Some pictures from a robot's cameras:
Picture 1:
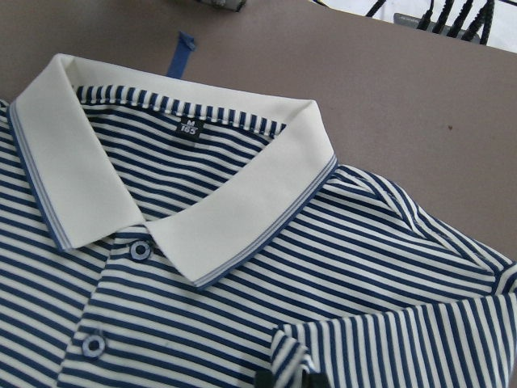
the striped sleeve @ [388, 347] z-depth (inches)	7.5
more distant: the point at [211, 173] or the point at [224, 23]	point at [224, 23]
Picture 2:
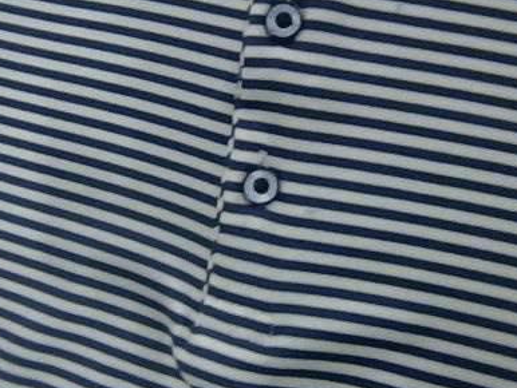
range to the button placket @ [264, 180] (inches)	7.3
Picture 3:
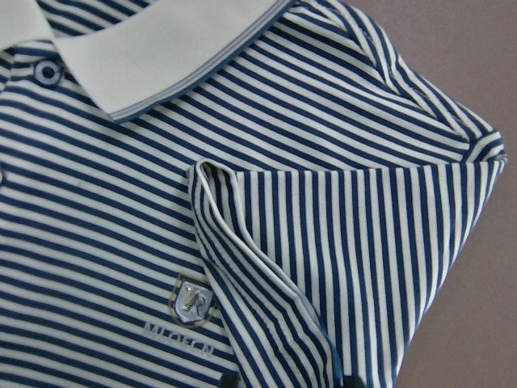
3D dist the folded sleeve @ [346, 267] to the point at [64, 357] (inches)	5.0
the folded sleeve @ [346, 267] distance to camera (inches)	6.6
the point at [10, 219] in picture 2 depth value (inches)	8.1
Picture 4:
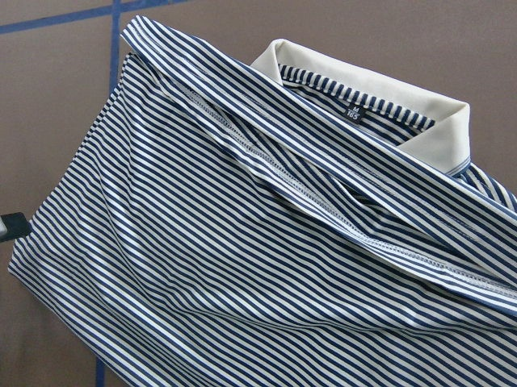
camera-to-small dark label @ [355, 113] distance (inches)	11.3
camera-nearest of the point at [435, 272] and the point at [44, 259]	point at [435, 272]
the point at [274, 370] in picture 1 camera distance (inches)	6.6
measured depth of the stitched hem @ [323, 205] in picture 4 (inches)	10.8
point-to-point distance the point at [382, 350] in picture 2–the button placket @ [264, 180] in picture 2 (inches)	2.3
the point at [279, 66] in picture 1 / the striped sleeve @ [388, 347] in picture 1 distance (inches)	7.2
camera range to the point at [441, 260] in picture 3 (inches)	6.7
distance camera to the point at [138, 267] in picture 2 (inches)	7.7
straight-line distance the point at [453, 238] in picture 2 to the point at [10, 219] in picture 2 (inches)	5.5
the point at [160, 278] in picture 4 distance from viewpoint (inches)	12.4
